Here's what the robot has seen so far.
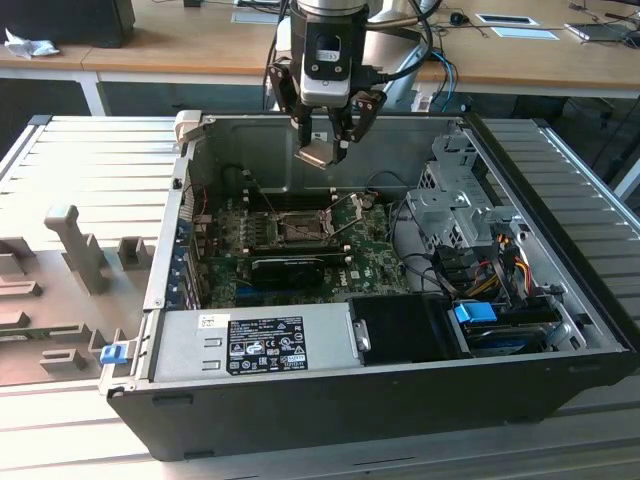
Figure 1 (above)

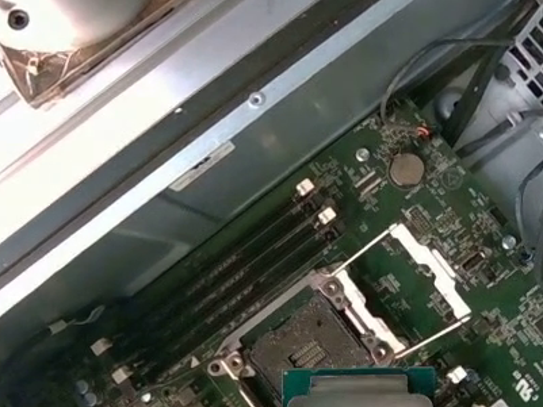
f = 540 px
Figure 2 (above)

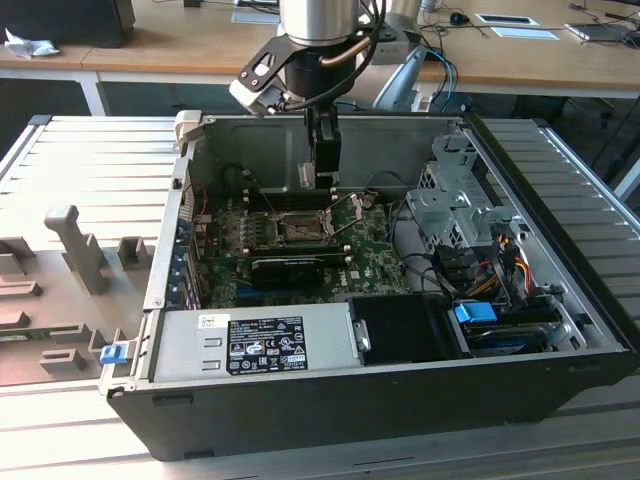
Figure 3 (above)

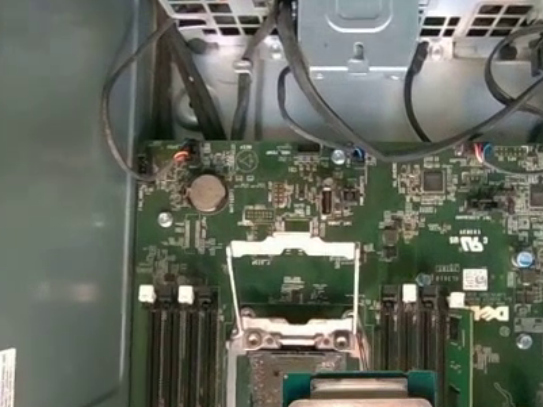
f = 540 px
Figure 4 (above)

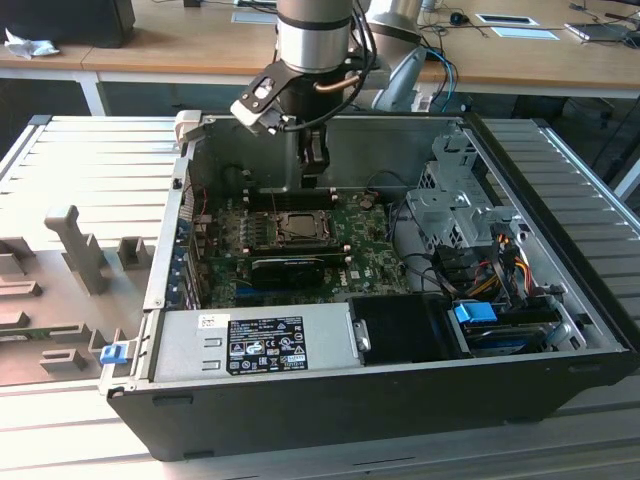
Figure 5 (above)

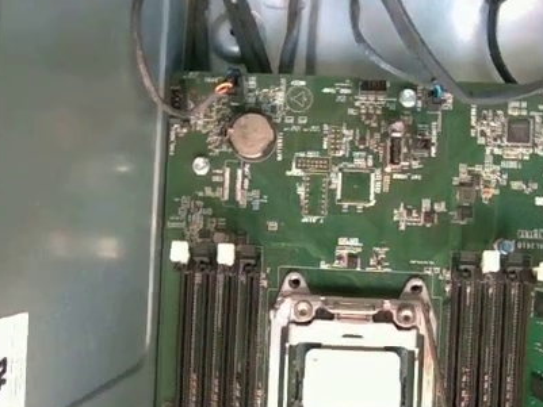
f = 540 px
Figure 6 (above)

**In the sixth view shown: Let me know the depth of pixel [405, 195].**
9.6 in

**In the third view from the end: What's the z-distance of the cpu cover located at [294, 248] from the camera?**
11.2 in

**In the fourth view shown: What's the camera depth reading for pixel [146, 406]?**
11.3 in

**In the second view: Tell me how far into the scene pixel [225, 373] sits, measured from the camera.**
12.4 in

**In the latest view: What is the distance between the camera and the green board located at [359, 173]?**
9.7 in

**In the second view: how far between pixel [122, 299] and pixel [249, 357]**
3.3 in

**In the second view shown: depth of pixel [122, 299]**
12.9 in

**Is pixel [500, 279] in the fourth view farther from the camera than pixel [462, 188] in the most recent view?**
yes

